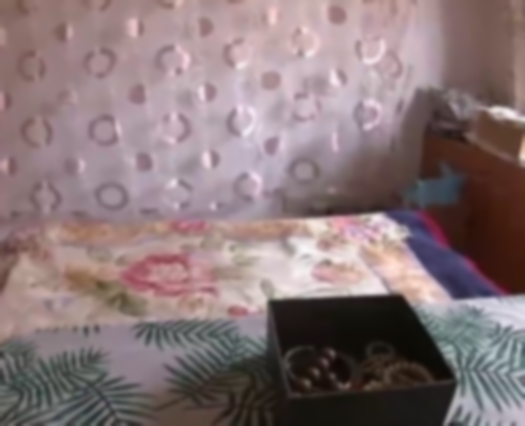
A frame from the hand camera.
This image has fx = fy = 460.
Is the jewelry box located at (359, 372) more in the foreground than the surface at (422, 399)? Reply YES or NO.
NO
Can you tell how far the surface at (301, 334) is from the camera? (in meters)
0.39m
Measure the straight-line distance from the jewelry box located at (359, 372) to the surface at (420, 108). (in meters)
2.15m
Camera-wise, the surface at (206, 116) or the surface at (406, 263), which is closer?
The surface at (406, 263)
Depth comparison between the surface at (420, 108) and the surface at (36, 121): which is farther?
The surface at (420, 108)
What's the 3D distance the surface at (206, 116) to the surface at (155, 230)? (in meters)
0.82m
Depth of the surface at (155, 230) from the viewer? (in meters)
1.45m
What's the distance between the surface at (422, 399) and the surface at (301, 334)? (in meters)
0.13m
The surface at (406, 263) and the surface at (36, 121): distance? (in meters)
1.70m
